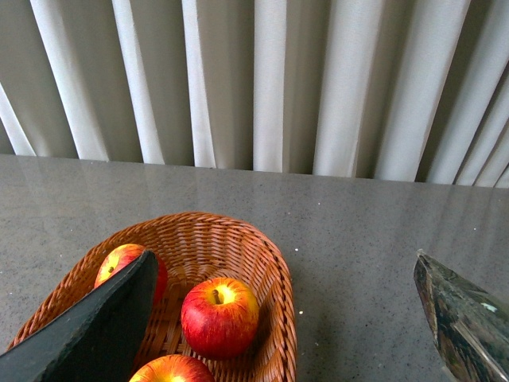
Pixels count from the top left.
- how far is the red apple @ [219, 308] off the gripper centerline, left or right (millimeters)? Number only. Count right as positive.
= -39
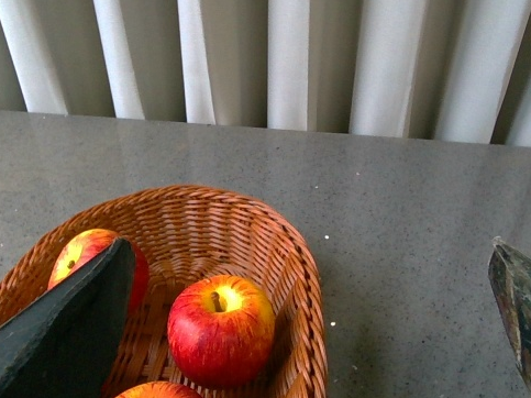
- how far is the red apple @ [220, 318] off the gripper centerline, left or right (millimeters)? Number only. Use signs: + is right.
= -39
